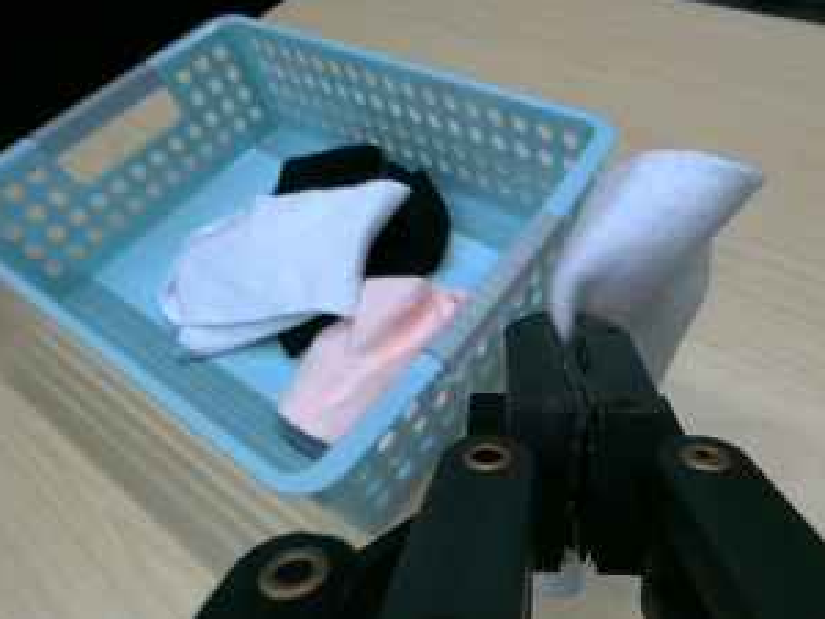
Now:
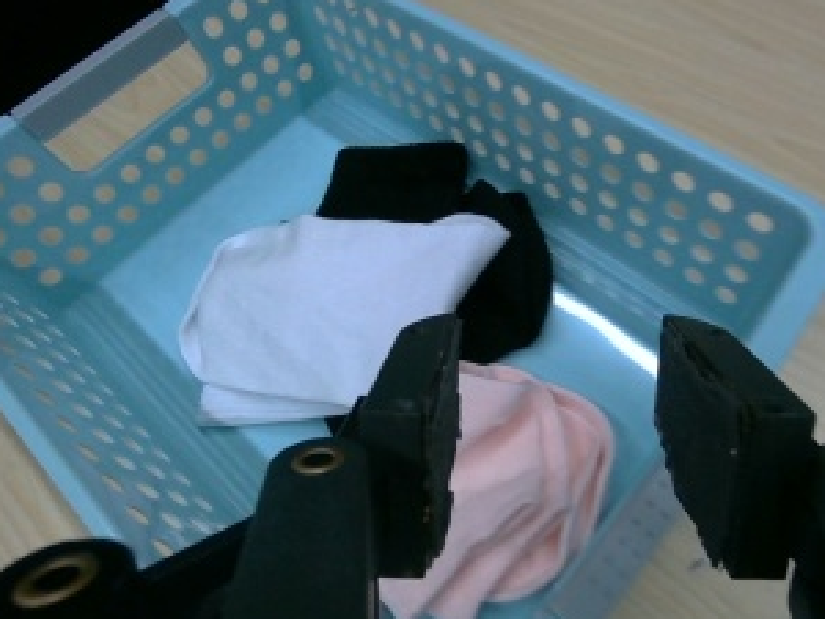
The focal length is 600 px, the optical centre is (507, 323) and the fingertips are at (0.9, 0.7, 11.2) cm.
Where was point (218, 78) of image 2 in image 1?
[187, 114]
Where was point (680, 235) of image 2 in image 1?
[530, 171]
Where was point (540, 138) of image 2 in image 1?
[427, 122]
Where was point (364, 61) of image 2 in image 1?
[299, 96]
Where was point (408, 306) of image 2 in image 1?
[336, 240]
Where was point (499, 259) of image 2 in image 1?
[405, 208]
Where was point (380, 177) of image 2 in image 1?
[315, 172]
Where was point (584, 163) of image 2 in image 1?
[458, 132]
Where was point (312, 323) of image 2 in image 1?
[264, 263]
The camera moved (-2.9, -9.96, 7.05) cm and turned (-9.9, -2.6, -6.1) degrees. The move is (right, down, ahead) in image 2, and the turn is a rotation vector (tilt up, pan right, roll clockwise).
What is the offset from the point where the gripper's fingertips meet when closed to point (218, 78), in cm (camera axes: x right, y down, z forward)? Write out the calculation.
Match in image 1: (187, 114)
Lens distortion: small
Without the rotation = (187, 114) rotated by (9.9, 2.6, 6.1) degrees = (227, -39)
Parallax in y = -39 - 78 = -117 px
Pixels from centre = -39 - 323 = -362 px
Depth = (focal length * move down - pixels from centre * move ahead) / parallax = (600 * (-9.96) - (-362) * 7.05) / (-117) = (-5976 - (-2552.1)) / (-117) = -3423.9 / (-117) = 29.3 cm
Right of the camera ≈ -14.3 cm
Down from the camera ≈ -12.1 cm
Offset = (right, down, depth) - fingertips = (-14.3, -12.1, 29.3) - (0.9, 0.7, 11.2) = (-15.2, -12.8, 18.1) cm
Between the fingers? no
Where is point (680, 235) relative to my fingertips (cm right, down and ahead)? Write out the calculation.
Match in image 1: (530, 171)
Lens distortion: small
Without the rotation = (530, 171) rotated by (9.9, 2.6, 6.1) degrees = (582, 59)
Parallax in y = 59 - 235 = -176 px
Pixels from centre = 59 - 323 = -264 px
Depth = (focal length * move down - pixels from centre * move ahead) / parallax = (600 * (-9.96) - (-264) * 7.05) / (-176) = (-5976 - (-1861.2)) / (-176) = -4114.8 / (-176) = 23.4 cm
Right of the camera = (x - centre x) * depth / focal length = (680 - 507) * 23.4 / 600 = 6.7 cm
Down from the camera = (y - centre y) * depth / focal length = (235 - 323) * 23.4 / 600 = -3.4 cm
Offset = (right, down, depth) - fingertips = (6.7, -3.4, 23.4) - (0.9, 0.7, 11.2) = (5.8, -4.1, 12.2) cm
Between the fingers? no
